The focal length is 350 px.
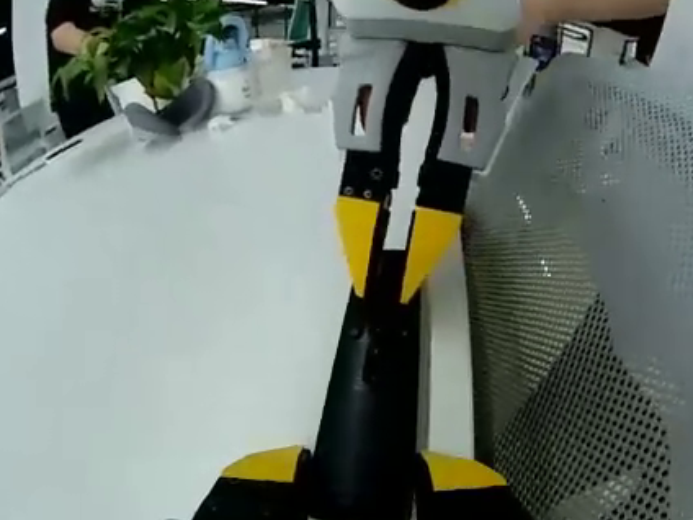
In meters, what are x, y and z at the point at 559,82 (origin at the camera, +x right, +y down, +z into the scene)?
(0.157, -0.137, 0.200)

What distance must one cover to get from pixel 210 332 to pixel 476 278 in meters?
0.17

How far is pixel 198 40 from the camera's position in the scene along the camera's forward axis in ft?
1.63

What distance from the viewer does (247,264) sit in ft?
0.75

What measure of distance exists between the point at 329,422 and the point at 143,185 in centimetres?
37.2

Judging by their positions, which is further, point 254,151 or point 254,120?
point 254,120

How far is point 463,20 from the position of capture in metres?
0.11

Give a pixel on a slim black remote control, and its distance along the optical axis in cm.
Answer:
(366,398), 13.2 cm

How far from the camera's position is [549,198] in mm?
185

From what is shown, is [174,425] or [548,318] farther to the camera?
[548,318]

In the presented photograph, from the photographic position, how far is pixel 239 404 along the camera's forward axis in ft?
0.48

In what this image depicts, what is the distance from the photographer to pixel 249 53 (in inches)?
20.18

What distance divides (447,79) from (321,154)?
266 mm

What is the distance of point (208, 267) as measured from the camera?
0.23 m

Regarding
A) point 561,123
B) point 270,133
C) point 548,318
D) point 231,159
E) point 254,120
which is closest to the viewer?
point 548,318

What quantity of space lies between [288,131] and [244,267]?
1.044 ft

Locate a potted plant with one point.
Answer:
(147,46)

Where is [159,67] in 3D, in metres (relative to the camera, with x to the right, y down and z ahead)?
(-0.344, -0.352, 0.492)

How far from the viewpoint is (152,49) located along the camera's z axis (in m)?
0.47
